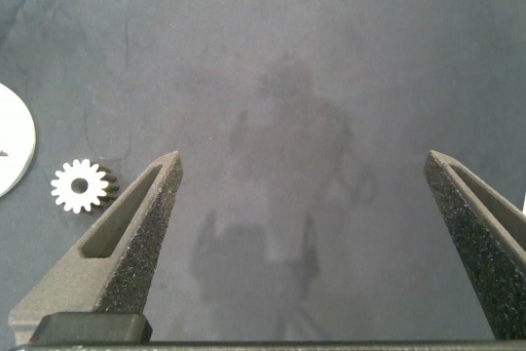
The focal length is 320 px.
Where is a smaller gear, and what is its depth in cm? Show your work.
Position in the image: (85, 184)
Edges: (82, 160), (86, 212)
Apparent size = √((86 − 82)² + (212 − 160)²) = 52 px
Real size ≈ 5.0 cm
Depth = focal length × real size ÷ apparent size = 320 × 5.0 ÷ 52 = 30.8 cm
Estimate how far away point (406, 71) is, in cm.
38.2
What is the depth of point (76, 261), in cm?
7.5
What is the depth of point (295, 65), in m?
0.367
